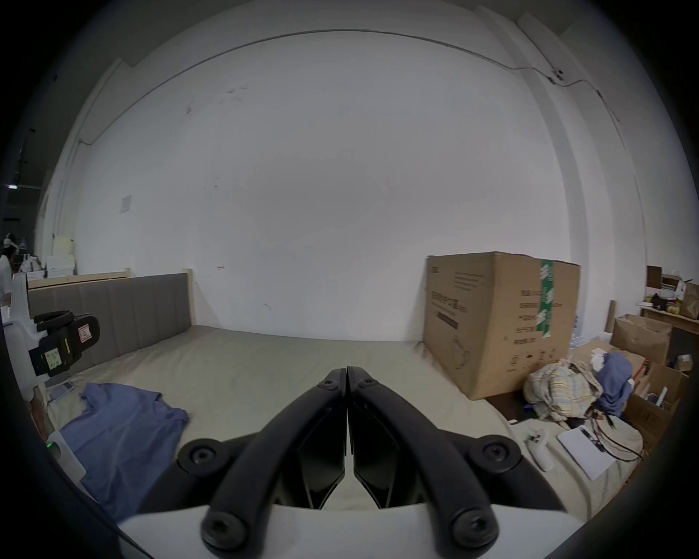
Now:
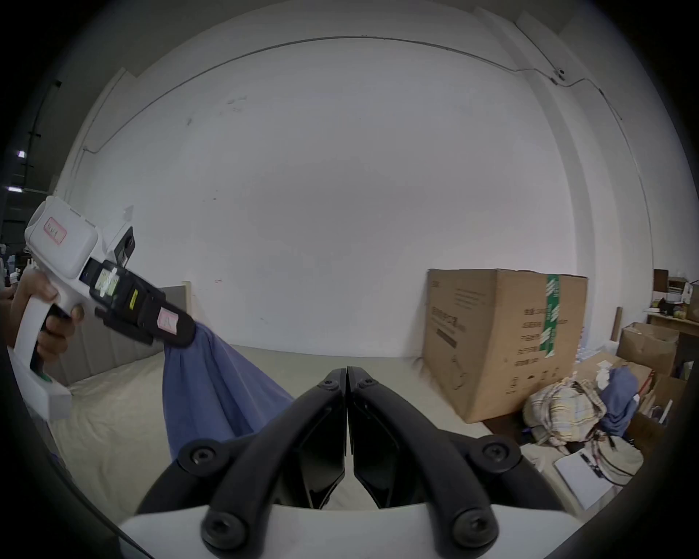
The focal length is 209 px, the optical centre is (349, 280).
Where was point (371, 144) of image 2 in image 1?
[373, 135]
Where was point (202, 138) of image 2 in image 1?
[203, 128]
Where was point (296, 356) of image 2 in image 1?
[300, 340]
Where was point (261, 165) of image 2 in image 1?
[264, 154]
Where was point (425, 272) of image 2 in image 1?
[424, 259]
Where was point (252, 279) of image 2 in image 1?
[255, 265]
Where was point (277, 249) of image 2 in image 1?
[280, 235]
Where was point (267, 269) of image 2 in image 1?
[271, 256]
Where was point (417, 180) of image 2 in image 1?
[417, 170]
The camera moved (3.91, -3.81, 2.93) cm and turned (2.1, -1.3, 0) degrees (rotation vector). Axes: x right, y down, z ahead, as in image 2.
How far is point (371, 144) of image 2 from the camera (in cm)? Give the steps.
In image 1: (373, 135)
Lens distortion: too large to triangulate
Depth by eye ≈ 110.0 cm
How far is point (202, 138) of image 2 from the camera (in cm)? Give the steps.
In image 1: (203, 128)
Lens distortion: too large to triangulate
Depth by eye ≈ 115.0 cm
